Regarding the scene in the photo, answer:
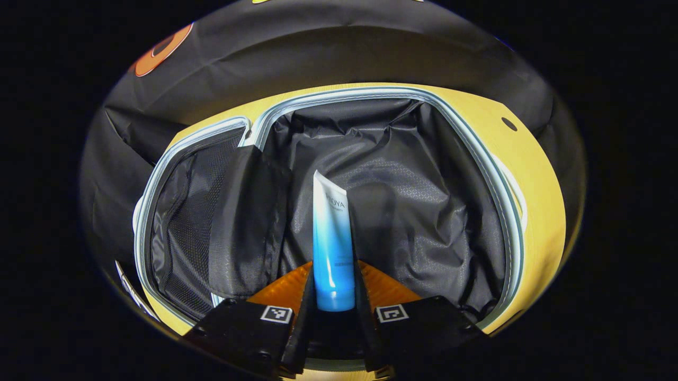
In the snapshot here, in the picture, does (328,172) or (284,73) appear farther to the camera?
(284,73)

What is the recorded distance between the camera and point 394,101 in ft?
0.587

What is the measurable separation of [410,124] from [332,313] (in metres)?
0.255

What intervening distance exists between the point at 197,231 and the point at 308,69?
1.261ft

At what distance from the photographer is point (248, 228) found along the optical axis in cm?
12.2

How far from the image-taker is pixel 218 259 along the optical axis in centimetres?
9.2

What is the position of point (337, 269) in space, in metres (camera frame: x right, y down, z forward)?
(0.000, 0.063, 0.109)

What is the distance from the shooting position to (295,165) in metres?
0.202

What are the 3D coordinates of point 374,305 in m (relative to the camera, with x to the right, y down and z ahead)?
(0.020, 0.070, 0.071)

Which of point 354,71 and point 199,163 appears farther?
point 354,71

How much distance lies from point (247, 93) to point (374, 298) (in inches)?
18.50

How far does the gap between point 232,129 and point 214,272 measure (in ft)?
0.662

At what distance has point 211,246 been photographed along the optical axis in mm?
97

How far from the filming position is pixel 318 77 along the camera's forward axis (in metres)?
0.288

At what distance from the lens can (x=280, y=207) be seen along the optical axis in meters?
0.166

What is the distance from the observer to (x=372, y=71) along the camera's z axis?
27.5 centimetres

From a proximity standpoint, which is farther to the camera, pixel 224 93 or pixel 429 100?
pixel 224 93
